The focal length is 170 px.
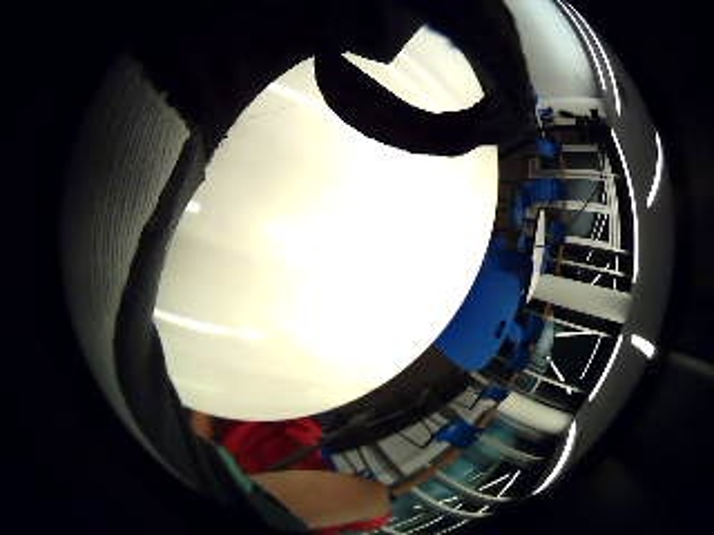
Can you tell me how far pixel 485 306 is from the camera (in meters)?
0.57

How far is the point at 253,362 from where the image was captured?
0.521ft

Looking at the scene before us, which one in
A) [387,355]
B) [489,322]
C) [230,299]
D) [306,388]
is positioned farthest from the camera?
[489,322]

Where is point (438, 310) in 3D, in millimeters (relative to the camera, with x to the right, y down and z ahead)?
(164, 117, 336)

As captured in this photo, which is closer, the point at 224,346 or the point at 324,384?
the point at 224,346

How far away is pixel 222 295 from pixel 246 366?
0.326 ft

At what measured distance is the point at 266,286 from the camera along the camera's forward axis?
15.6cm

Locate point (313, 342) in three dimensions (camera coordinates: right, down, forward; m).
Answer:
(-0.065, 0.112, 0.201)

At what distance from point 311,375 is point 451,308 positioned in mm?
338

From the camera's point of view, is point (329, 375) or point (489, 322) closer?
point (329, 375)

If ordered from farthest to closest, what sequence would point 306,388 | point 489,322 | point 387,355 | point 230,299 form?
point 489,322, point 387,355, point 306,388, point 230,299

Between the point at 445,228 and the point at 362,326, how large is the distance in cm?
21.6

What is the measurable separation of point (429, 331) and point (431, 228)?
0.23 metres

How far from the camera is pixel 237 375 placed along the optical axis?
14.8cm

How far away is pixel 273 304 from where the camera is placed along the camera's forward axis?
0.16m

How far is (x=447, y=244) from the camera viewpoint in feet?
0.95

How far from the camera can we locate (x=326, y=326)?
0.681 feet

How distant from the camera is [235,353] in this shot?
0.15 metres

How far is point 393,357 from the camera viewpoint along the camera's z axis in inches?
11.75

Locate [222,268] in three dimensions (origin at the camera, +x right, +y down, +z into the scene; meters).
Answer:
(-0.132, 0.011, 0.128)

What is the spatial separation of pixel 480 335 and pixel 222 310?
78.1 centimetres

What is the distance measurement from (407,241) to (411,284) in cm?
7.5

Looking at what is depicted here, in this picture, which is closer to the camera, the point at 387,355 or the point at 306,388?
the point at 306,388
